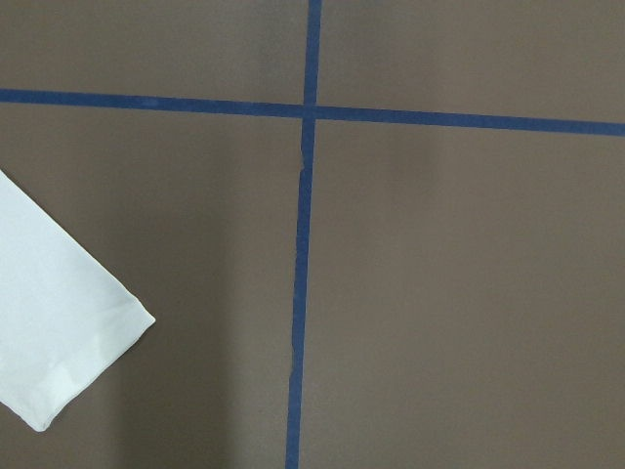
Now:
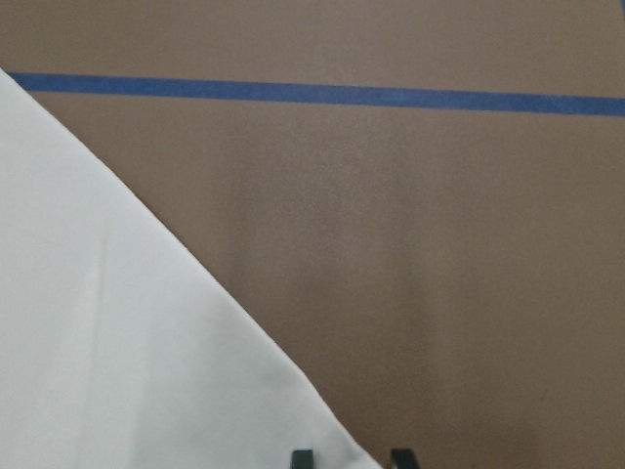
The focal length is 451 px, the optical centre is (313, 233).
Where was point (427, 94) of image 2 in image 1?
[172, 100]
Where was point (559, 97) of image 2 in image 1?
[252, 102]
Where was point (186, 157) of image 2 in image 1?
[28, 145]
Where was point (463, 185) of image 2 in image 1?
[188, 161]
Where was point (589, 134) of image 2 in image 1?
[265, 128]
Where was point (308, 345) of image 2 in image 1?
[101, 250]
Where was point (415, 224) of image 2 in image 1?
[159, 185]
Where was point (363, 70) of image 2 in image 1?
[133, 82]
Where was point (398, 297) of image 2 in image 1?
[148, 226]
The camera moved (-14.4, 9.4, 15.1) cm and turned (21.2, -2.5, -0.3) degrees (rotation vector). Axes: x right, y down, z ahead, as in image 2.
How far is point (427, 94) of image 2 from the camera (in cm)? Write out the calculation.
Match in image 1: (172, 100)
Lens distortion: small
With the camera's turn undone = (172, 100) rotated by (-21.2, 2.5, 0.3) degrees = (199, 271)
Parallax in x = 199 - 427 = -228 px
Pixels from centre = 199 - 313 = -114 px
Depth = (focal length · move right - pixels from centre · move ahead) / parallax = (451 · (-14.4) - (-114) · 15.1) / (-228) = (-6494.4 - (-1721.4)) / (-228) = -4773 / (-228) = 20.9 cm
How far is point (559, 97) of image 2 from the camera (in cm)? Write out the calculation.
Match in image 1: (252, 102)
Lens distortion: small
With the camera's turn undone = (252, 102) rotated by (-21.2, 2.5, 0.3) degrees = (274, 272)
Parallax in x = 274 - 559 = -285 px
Pixels from centre = 274 - 313 = -39 px
Depth = (focal length · move right - pixels from centre · move ahead) / parallax = (451 · (-14.4) - (-39) · 15.1) / (-285) = (-6494.4 - (-588.9)) / (-285) = -5905.5 / (-285) = 20.7 cm
